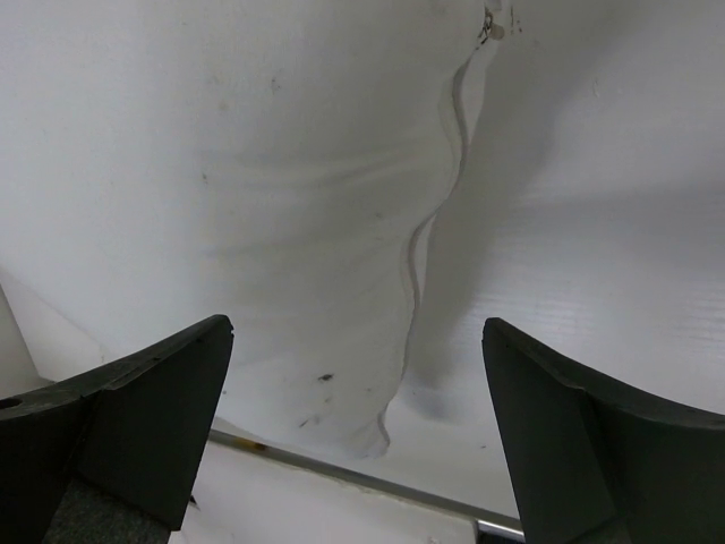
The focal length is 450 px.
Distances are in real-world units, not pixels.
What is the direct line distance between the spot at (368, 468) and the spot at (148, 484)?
33.2 cm

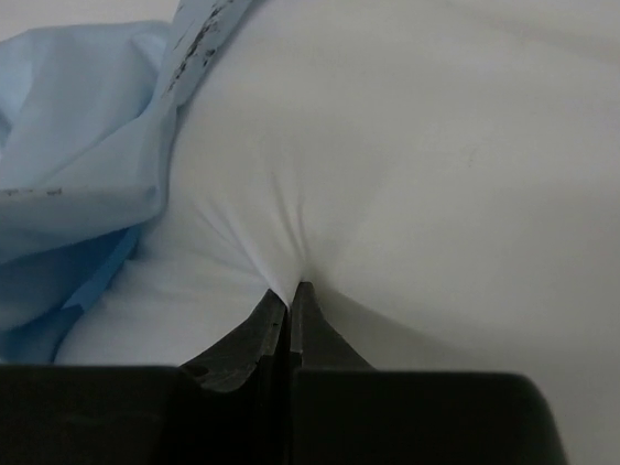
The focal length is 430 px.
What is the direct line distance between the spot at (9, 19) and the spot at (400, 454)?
49.3 cm

